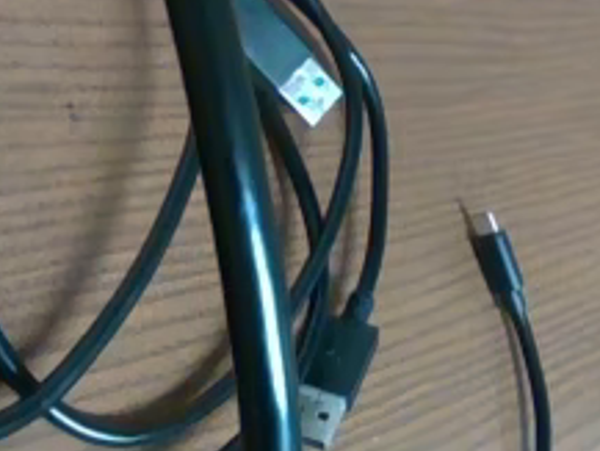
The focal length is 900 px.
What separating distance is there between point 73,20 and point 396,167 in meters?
0.104

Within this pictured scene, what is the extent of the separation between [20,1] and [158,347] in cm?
7.5

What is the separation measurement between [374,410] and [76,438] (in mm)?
86

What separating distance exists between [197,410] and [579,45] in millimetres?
250

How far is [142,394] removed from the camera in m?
0.178

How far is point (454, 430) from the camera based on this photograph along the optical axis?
246mm

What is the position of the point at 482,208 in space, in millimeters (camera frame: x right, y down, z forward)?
(57, -5, 284)

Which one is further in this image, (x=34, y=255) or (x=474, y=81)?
(x=474, y=81)

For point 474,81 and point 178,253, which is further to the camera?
point 474,81

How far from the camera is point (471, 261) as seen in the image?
273mm

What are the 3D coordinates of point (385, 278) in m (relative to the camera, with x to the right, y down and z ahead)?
(0.023, 0.014, 0.241)

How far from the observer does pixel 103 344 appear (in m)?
0.160

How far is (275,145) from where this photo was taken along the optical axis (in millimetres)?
224

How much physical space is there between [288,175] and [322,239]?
20mm

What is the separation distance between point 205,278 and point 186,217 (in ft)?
0.046

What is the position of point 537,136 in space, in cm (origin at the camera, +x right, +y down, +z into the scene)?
(8.4, -3.1, 32.2)

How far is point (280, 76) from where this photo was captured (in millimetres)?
219

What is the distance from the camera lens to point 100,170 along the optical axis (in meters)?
0.186

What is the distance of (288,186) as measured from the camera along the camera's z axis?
0.225m

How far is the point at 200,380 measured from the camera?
7.44 inches

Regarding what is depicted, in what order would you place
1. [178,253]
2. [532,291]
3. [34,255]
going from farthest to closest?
1. [532,291]
2. [178,253]
3. [34,255]

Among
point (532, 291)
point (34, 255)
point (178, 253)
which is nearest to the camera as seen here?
point (34, 255)
